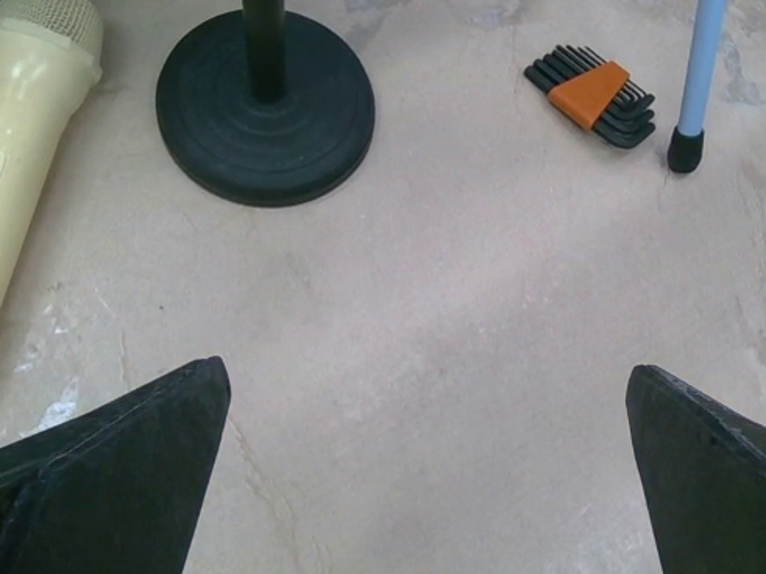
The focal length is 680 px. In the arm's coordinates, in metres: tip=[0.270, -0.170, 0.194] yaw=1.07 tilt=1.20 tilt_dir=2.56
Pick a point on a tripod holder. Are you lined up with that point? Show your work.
Tripod holder: pixel (264, 89)
Spot straight below the gripper: (361, 445)
Gap right in the image ≈ -0.058 m
Gap up in the image ≈ 0.161 m
Image right, in the arm's axes = (cos(yaw), sin(yaw)) = (cos(1.07), sin(1.07)) = (0.480, 0.877)
Image up, in the arm's axes = (-sin(yaw), cos(yaw)) = (-0.877, 0.480)
Move = gap right * image right + gap up * image up = -0.058 * (0.480, 0.877) + 0.161 * (-0.877, 0.480) = (-0.169, 0.026) m
Target = tip + move = (0.270, -0.170) + (-0.169, 0.026) = (0.101, -0.144) m
Distance to move = sqrt((-0.169)^2 + 0.026^2) = 0.171 m
Lined up (within 0.02 m)? 0.171 >= 0.02, so no
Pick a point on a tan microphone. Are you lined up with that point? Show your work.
Tan microphone: pixel (39, 35)
Spot straight below the gripper: (361, 445)
Gap right in the image ≈ -0.153 m
Gap up in the image ≈ 0.165 m
Image right, in the arm's axes = (cos(yaw), sin(yaw)) = (cos(1.07), sin(1.07)) = (0.480, 0.877)
Image up, in the arm's axes = (-sin(yaw), cos(yaw)) = (-0.877, 0.480)
Move = gap right * image right + gap up * image up = -0.153 * (0.480, 0.877) + 0.165 * (-0.877, 0.480) = (-0.218, -0.055) m
Target = tip + move = (0.270, -0.170) + (-0.218, -0.055) = (0.052, -0.225) m
Distance to move = sqrt((-0.218)^2 + (-0.055)^2) = 0.225 m
Lined up (within 0.02 m)? 0.225 >= 0.02, so no
